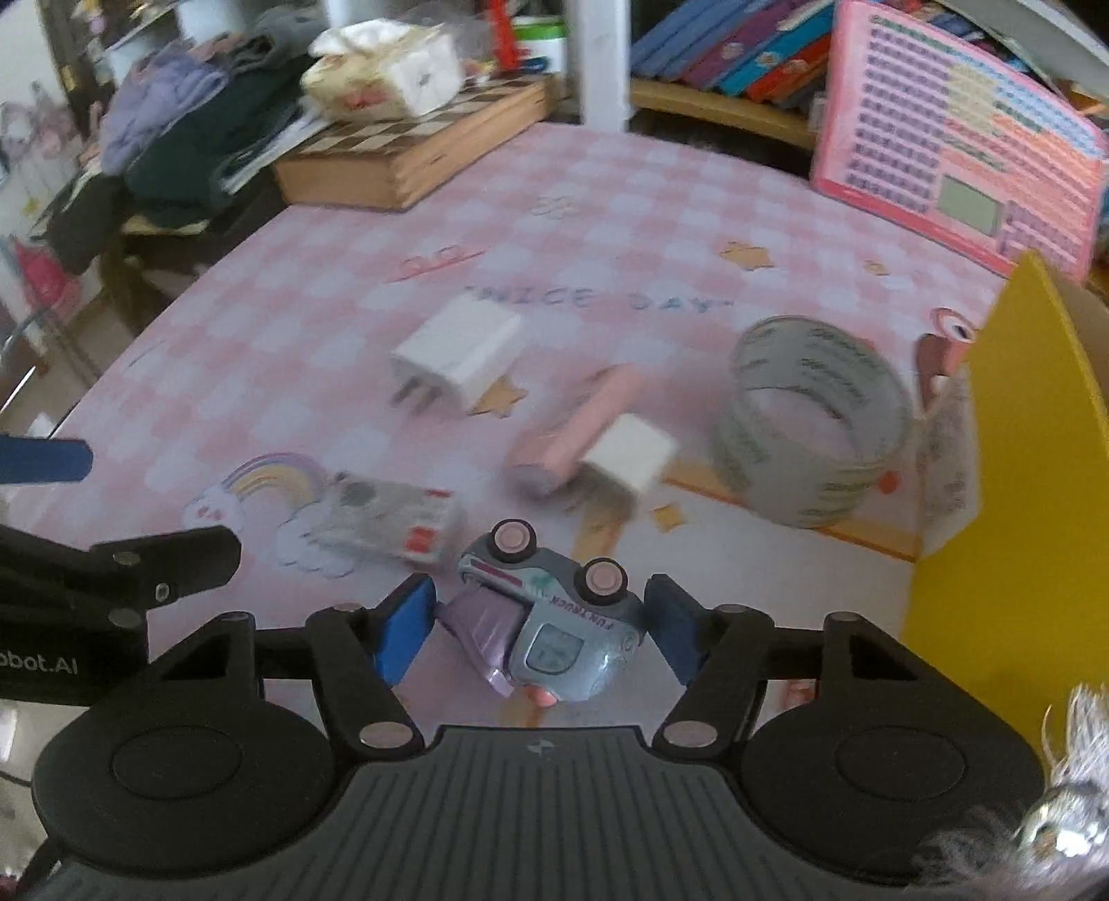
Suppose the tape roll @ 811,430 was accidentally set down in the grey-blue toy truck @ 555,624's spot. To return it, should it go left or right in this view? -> right
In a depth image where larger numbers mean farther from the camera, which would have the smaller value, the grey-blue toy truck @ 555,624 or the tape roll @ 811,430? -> the grey-blue toy truck
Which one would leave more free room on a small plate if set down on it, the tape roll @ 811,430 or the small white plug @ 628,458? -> the small white plug
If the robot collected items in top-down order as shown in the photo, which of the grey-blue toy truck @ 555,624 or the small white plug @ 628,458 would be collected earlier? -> the small white plug
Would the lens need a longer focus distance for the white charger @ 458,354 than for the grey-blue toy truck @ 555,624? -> yes
